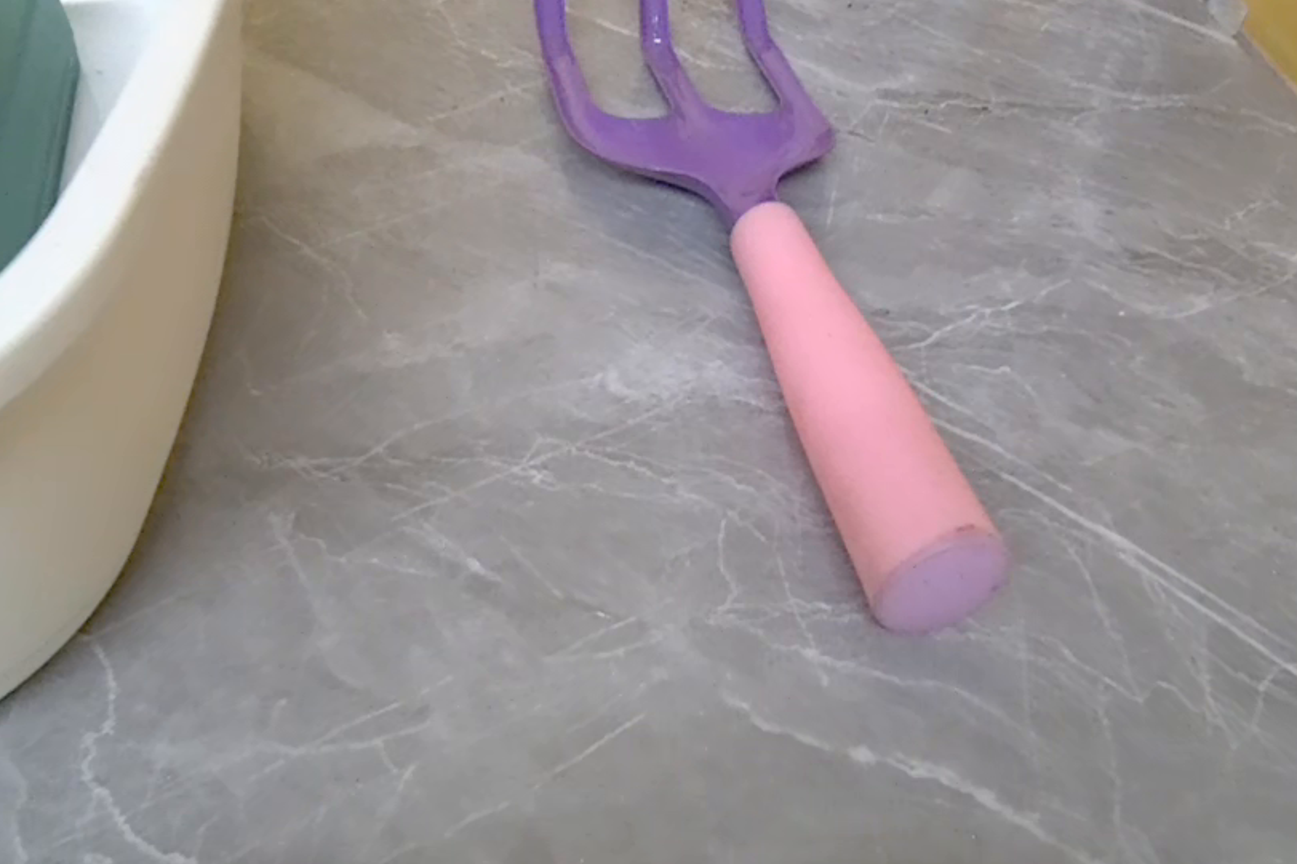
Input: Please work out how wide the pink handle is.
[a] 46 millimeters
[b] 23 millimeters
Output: [b] 23 millimeters
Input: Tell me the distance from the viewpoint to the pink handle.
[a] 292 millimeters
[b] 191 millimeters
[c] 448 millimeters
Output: [b] 191 millimeters
